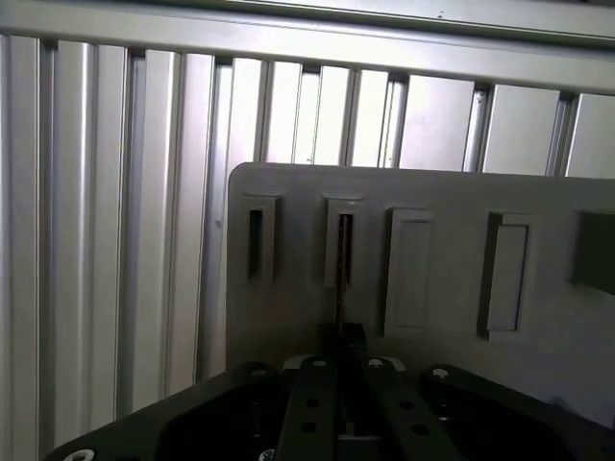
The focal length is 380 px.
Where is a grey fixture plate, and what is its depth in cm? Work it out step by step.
Location: (442, 192)
Edge pixels: (417, 368), (425, 171)
Size in the image = sqrt((425 - 417)^2 + (368 - 171)^2) = 197 px
True size ≈ 9.1 cm
Depth = focal length * true size / size in the image = 380 * 9.1 / 197 = 17.6 cm
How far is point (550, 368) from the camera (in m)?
0.18
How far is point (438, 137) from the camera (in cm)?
17.3
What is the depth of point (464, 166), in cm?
17.5
